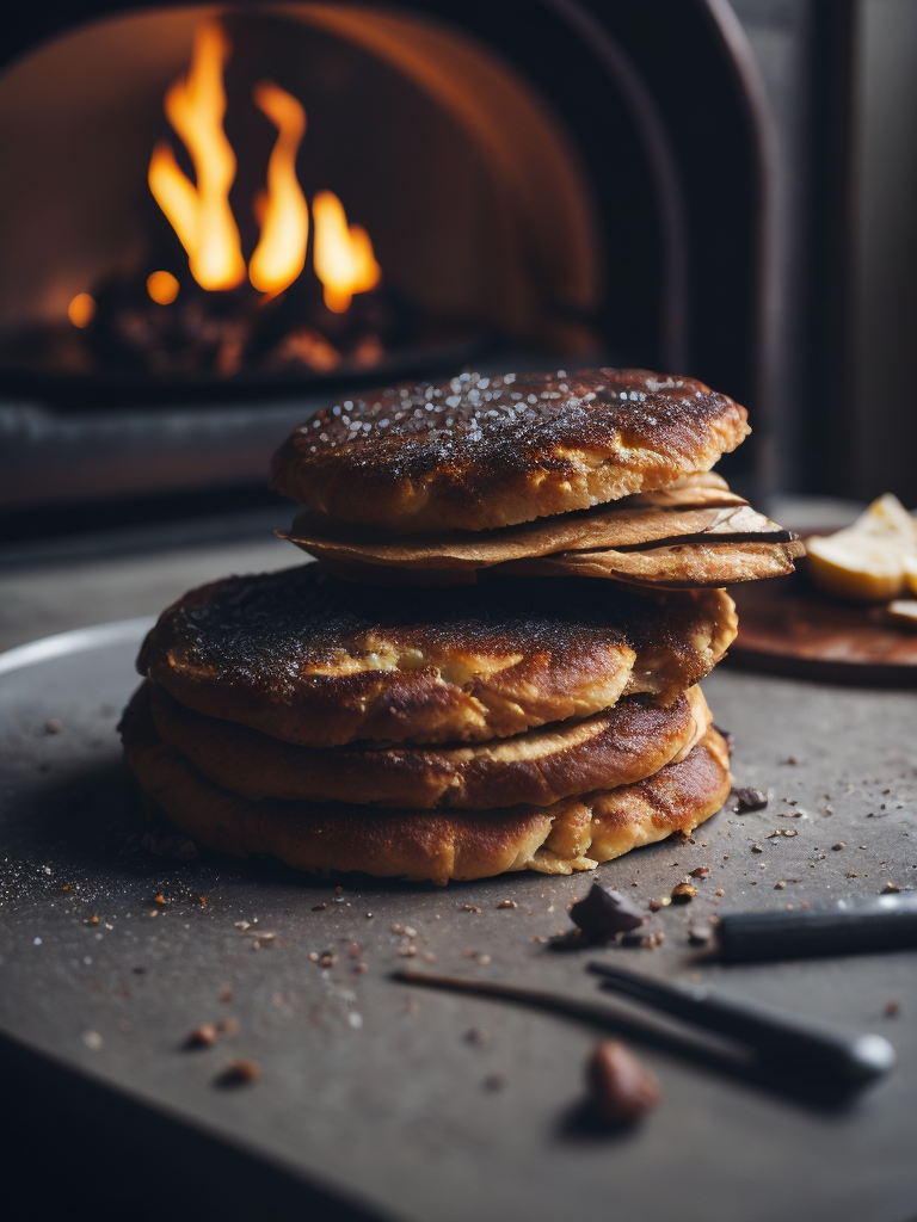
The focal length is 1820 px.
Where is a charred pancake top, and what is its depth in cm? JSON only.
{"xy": [425, 653], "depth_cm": 37.8}
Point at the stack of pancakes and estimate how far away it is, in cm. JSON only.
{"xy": [465, 633], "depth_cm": 38.5}
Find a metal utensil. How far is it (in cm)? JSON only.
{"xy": [759, 1029], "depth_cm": 30.4}
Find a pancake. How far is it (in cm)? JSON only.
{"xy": [429, 831], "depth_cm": 36.8}
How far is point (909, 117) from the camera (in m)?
0.974
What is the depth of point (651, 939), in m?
0.342
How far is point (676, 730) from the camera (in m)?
0.389
